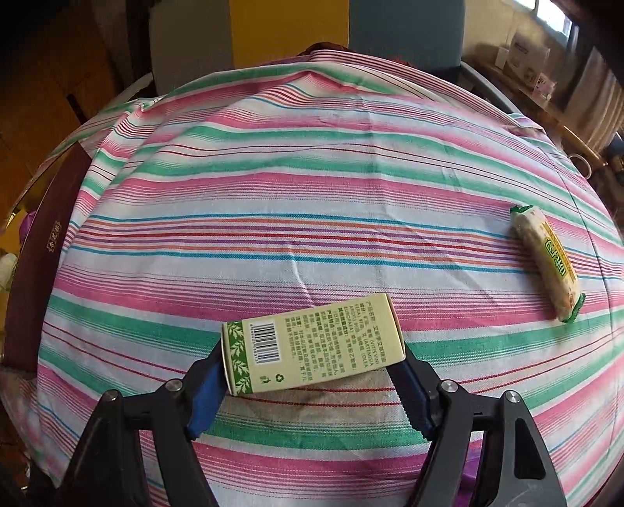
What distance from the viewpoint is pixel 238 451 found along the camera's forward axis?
3.53 inches

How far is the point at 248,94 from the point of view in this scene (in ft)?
0.71

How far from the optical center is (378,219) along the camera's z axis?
14.6 cm

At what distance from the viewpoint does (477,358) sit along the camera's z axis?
0.348 feet

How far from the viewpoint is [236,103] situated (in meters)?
0.19

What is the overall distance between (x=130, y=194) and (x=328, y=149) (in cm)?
17.1

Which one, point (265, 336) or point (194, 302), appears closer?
point (265, 336)

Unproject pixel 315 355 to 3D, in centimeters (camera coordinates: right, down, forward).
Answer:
(0.2, 3.0, 8.5)

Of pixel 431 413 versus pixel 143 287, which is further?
pixel 143 287

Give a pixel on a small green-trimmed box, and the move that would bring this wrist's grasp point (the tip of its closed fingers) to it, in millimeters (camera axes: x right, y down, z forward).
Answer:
(312, 355), offset (-1, -6, -44)

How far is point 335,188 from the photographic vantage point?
0.515 feet

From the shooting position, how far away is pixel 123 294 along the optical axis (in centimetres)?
12.4

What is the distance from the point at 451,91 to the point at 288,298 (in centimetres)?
38.4

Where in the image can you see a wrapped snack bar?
(546, 261)

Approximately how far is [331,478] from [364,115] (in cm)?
28.5

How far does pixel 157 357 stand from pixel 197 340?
28mm

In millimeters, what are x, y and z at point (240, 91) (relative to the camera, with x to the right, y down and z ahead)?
(-83, -216, 215)

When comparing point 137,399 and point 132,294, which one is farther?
point 132,294

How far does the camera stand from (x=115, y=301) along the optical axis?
0.12m
